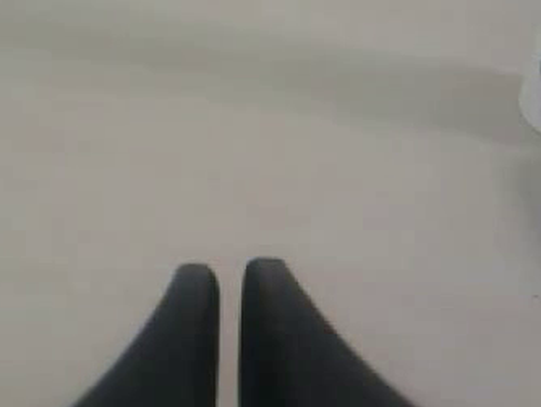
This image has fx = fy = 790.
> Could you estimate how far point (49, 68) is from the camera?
17.9 inches.
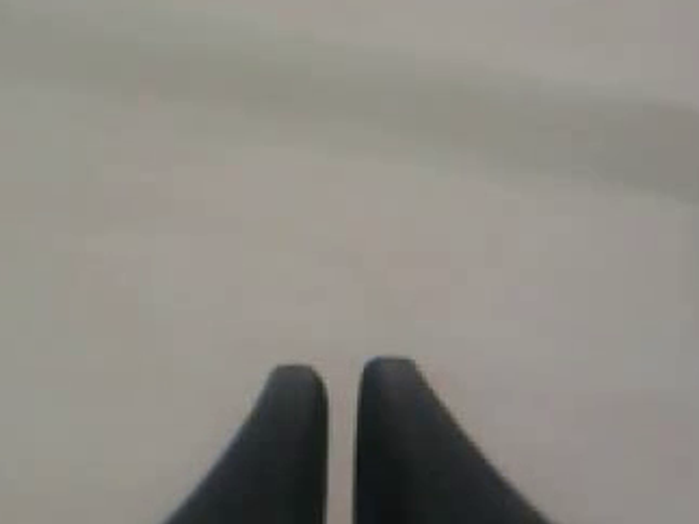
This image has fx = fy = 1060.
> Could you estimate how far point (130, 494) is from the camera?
11.9 inches.
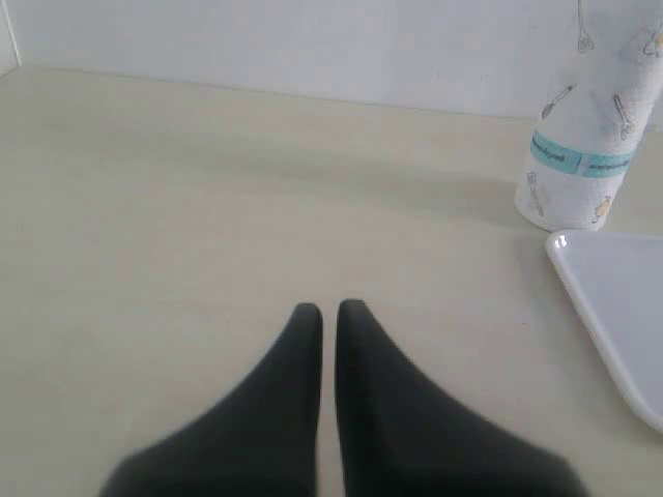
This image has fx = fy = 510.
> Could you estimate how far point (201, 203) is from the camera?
17.0 inches.
